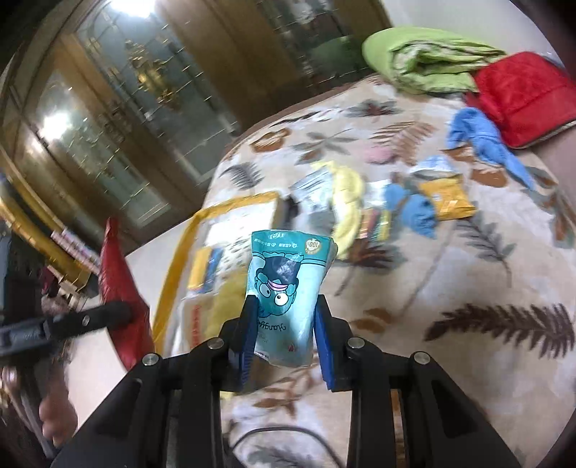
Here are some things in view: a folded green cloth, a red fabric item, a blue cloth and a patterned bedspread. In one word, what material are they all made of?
Fabric

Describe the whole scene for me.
A black gripper holds a light blue pouch with a cartoon character on it above a surface covered in leaf-patterned fabric. Several packets and bits of cloth are scattered on the fabric, and a yellow-edged box with items inside sits to the left. Folded green and red fabric items lie at the far end, near a large dark-framed panel with small string lights.

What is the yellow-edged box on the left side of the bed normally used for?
A box like that is normally used for holding and storing small items.

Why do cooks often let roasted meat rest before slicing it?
Resting helps the meat hold on to its juices when it is cut.

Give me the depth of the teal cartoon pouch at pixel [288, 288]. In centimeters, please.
11.3 centimetres.

